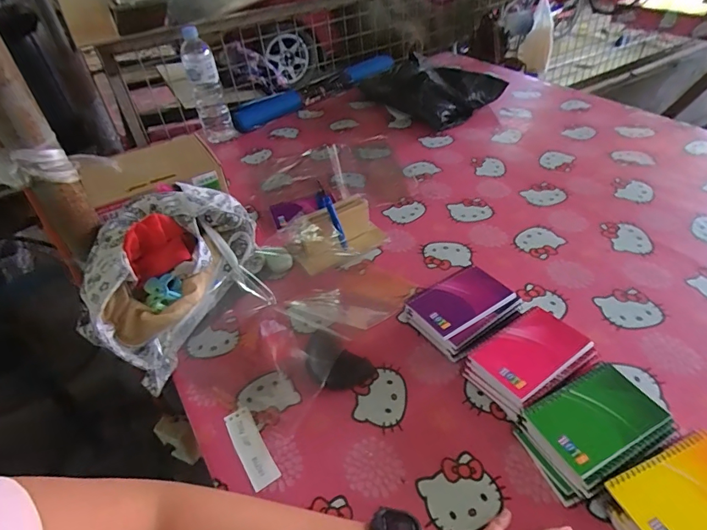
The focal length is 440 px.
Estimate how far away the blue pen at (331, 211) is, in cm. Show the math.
Edge pixels: (321, 185), (342, 247)
Physical size parallel to the image plane ≈ 11.1 cm
Apparent size = √((342 − 321)² + (247 − 185)²) = 65 px
Depth = focal length × physical size / apparent size = 440 × 11.1 / 65 = 75.1 cm
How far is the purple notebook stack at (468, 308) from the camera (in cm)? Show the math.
Edge pixels: (423, 336), (494, 278)
Physical size parallel to the image plane ≈ 12.9 cm
Apparent size = √((494 − 423)² + (336 − 278)²) = 92 px
Depth = focal length × physical size / apparent size = 440 × 12.9 / 92 = 61.7 cm
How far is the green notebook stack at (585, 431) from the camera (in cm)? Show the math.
Edge pixels: (545, 474), (652, 398)
Physical size parallel to the image plane ≈ 14.3 cm
Apparent size = √((652 − 545)² + (474 − 398)²) = 131 px
Depth = focal length × physical size / apparent size = 440 × 14.3 / 131 = 48.0 cm
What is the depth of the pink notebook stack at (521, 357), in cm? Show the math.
Edge pixels: (483, 393), (568, 324)
Physical size parallel to the image plane ≈ 13.6 cm
Apparent size = √((568 − 483)² + (393 − 324)²) = 109 px
Depth = focal length × physical size / apparent size = 440 × 13.6 / 109 = 54.9 cm
